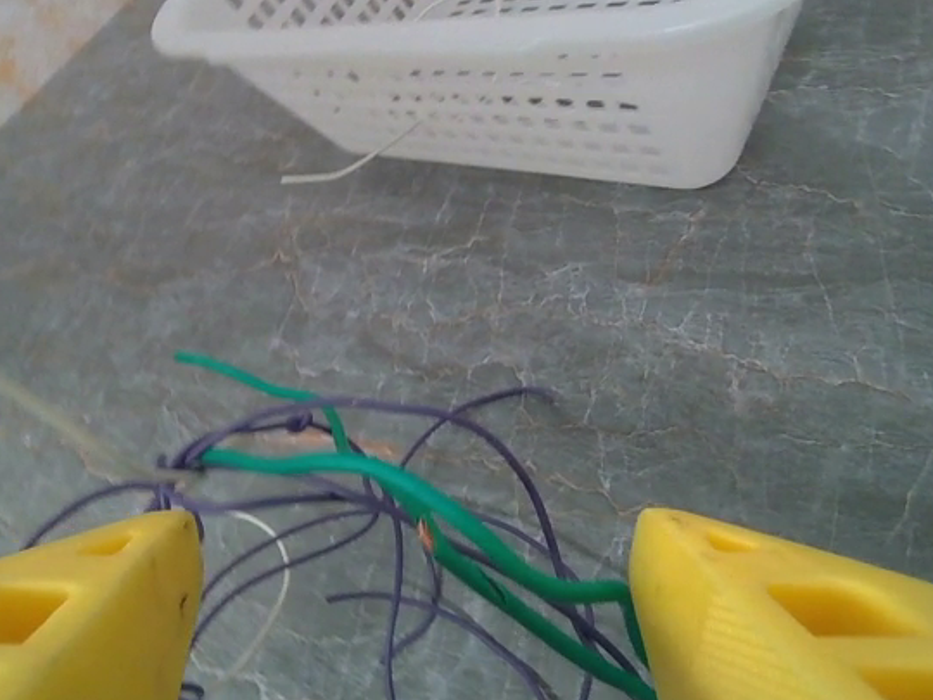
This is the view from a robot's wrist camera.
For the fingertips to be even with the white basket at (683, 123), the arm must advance 14cm.
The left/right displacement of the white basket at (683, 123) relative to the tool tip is 8cm right.
